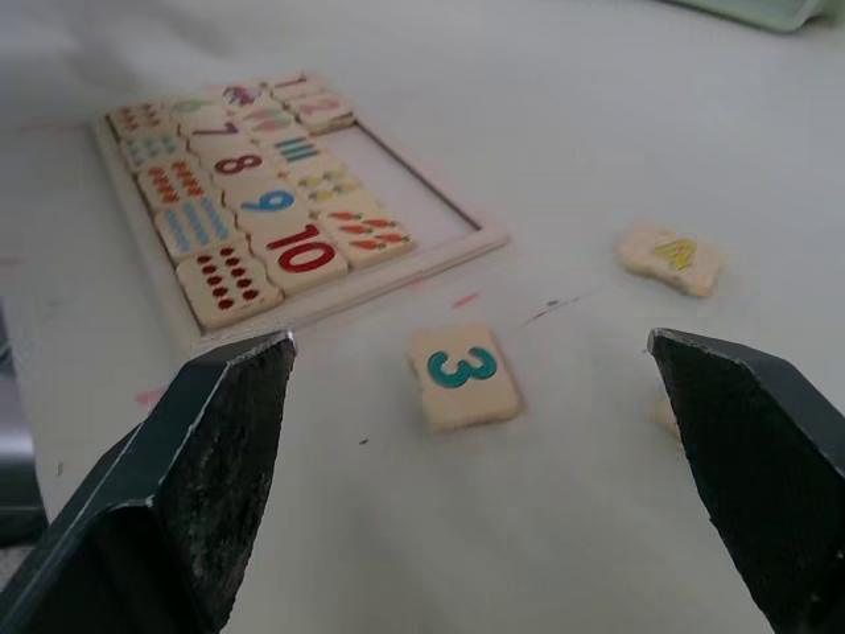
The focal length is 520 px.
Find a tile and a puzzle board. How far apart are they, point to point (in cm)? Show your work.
Tile: at (468, 388), depth ≈ 15.5 cm
Puzzle board: at (306, 263), depth ≈ 19.0 cm
Offset in the image plane ≈ 7.0 cm
Depth offset = 19.0 - 15.5 = 3.5 cm
Distance = √(offset in the image plane² + depth offset²) = √(7.0² + 3.5²) = 7.8 cm
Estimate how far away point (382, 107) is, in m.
0.288
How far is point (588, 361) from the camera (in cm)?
16.7
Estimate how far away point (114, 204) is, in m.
0.220
